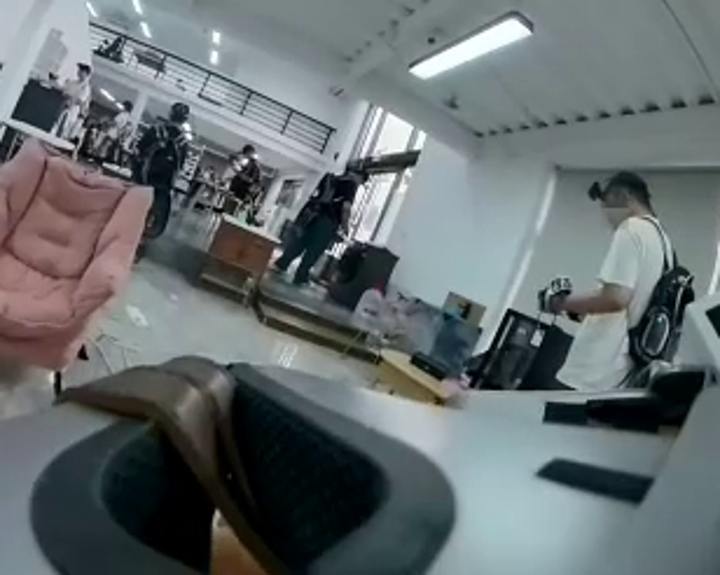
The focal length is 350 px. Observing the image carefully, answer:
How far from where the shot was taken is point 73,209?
1059 millimetres

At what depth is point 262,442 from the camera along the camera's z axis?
3.84 inches

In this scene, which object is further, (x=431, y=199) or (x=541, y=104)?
(x=431, y=199)

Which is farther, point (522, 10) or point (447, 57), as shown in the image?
point (447, 57)

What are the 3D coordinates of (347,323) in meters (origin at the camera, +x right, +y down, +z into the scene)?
(-0.129, 0.385, 3.921)

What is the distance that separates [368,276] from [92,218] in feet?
11.736

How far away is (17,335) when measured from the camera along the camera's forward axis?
69.9 cm

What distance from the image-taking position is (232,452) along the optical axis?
0.100m

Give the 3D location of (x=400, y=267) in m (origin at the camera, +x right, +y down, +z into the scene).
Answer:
(0.541, -0.255, 4.917)

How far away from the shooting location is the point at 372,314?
3974 mm

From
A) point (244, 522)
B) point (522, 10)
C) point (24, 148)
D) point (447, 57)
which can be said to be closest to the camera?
point (244, 522)

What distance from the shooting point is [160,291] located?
8.228ft

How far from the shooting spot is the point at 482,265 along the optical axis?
3.912m

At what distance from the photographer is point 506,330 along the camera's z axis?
8.328 feet

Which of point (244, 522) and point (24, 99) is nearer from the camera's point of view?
point (244, 522)

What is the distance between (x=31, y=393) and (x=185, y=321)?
4.660 ft

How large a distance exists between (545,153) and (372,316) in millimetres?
2417

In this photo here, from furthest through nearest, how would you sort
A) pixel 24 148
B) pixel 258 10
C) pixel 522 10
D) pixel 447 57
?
pixel 258 10
pixel 447 57
pixel 522 10
pixel 24 148

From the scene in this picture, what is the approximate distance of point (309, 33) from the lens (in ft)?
9.901

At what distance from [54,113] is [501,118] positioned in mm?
4793

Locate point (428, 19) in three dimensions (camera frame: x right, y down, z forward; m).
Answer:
(0.651, -1.869, 2.228)

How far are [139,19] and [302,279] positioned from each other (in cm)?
430.2

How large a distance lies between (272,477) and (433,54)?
2872mm
